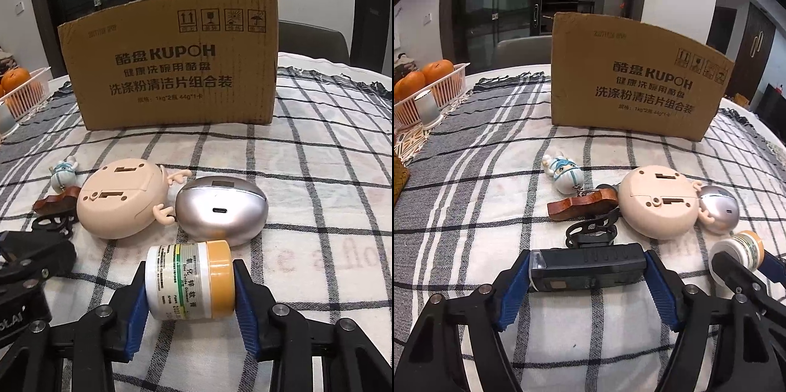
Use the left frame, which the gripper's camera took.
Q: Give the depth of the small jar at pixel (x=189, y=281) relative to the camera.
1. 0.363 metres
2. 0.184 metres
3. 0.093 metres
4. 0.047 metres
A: 3.
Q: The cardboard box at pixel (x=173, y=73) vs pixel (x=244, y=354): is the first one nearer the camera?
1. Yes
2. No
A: 2.
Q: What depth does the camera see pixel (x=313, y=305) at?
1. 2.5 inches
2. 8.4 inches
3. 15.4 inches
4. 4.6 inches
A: 4.
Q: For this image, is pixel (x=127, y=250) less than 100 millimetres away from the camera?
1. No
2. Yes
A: 1.
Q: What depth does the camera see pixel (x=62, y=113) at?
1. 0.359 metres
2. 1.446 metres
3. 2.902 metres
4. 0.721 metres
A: 1.
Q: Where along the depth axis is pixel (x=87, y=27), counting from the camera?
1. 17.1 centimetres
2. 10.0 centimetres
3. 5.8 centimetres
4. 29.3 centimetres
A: 1.
